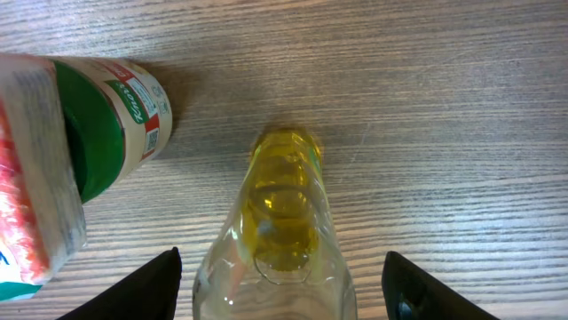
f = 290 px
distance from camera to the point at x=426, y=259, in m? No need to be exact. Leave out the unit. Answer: 0.21
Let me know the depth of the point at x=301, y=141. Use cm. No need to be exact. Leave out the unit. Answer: 19
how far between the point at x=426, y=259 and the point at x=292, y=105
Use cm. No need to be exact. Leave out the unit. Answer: 15
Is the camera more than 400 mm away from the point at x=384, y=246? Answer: No
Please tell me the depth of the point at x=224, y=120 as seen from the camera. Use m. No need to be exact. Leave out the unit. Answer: 0.19
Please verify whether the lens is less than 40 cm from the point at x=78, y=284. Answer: Yes
